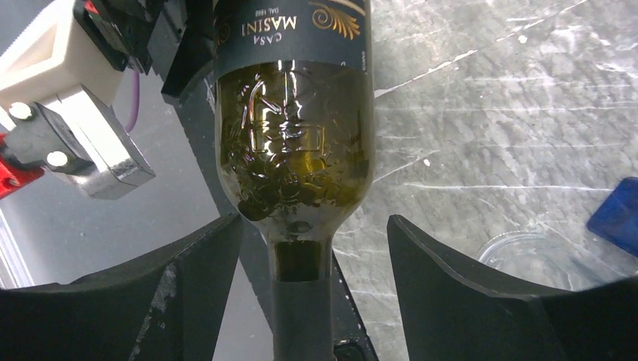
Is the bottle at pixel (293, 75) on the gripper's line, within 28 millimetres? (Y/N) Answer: N.
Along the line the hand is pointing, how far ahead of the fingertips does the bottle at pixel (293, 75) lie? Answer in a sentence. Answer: The gripper's remaining advance to be level with the bottle at pixel (293, 75) is 2.8 centimetres.
